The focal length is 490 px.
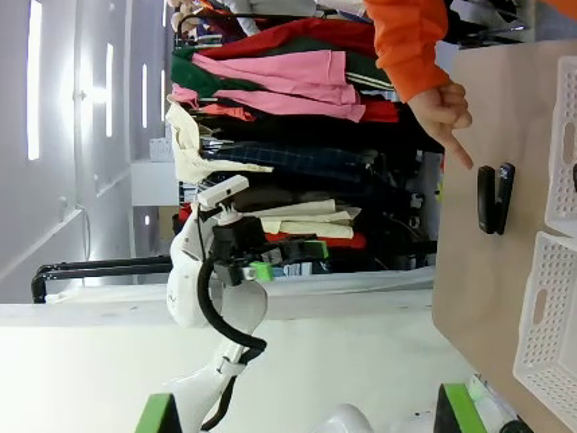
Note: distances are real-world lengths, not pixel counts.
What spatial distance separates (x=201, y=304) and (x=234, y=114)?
1.267 meters

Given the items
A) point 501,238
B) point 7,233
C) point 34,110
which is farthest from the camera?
point 34,110

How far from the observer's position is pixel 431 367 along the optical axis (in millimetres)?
2215

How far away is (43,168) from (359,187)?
2.412 meters

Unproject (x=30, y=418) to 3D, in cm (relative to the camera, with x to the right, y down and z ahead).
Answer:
(-120.5, 90.7, 190.5)

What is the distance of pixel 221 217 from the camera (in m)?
0.699

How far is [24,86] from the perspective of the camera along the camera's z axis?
2.854 metres

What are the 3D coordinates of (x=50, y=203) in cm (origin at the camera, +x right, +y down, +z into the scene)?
(-181.5, -12.5, 344.2)

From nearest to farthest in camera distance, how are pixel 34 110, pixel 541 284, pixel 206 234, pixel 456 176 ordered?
pixel 541 284
pixel 206 234
pixel 456 176
pixel 34 110

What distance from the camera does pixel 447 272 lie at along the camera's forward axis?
0.989 m

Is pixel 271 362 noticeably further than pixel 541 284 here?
Yes

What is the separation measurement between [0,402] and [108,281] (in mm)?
946

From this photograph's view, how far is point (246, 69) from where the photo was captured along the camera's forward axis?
1.805 metres

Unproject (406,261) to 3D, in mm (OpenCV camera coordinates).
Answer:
(709, 265, 2868)

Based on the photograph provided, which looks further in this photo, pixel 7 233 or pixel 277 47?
pixel 7 233

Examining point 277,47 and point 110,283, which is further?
point 110,283

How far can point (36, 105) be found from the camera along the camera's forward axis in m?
3.071

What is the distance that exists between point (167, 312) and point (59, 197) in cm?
215.5

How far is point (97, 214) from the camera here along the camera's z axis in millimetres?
4762

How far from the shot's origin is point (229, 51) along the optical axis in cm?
183.4

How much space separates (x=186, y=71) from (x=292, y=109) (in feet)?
1.563

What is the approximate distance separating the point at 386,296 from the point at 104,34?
439.5 centimetres

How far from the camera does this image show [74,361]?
1875mm
